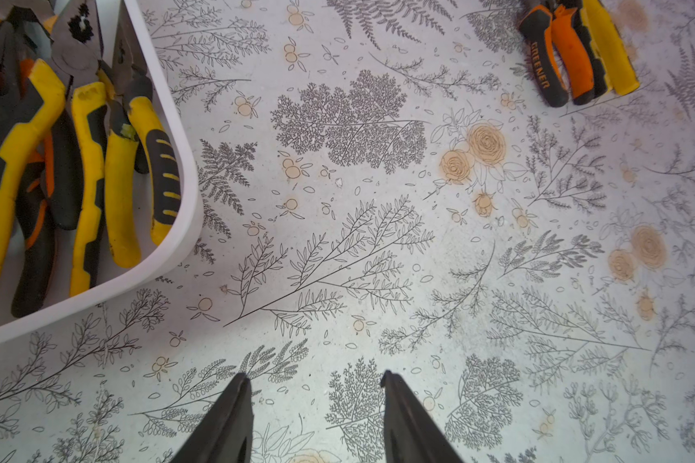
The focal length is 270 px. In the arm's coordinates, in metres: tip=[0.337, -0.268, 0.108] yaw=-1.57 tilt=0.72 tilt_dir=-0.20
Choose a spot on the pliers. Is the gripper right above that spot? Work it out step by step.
Pliers: pixel (61, 78)
Going straight down, the gripper lands at: (302, 343)
Gap right in the image ~ -0.143 m
Gap up in the image ~ 0.142 m
Image right, in the arm's axes = (cos(yaw), sin(yaw)) = (cos(-1.57), sin(-1.57)) = (0.001, -1.000)
Image up, in the arm's axes = (-sin(yaw), cos(yaw)) = (1.000, 0.001)
Move = gap right * image right + gap up * image up = -0.143 * (0.001, -1.000) + 0.142 * (1.000, 0.001) = (0.142, 0.143) m
Target = tip + move = (0.337, -0.268) + (0.142, 0.143) = (0.479, -0.125) m
Length of the move = sqrt(0.142**2 + 0.143**2) = 0.202 m
Lined up (within 0.02 m)? 0.202 >= 0.02, so no
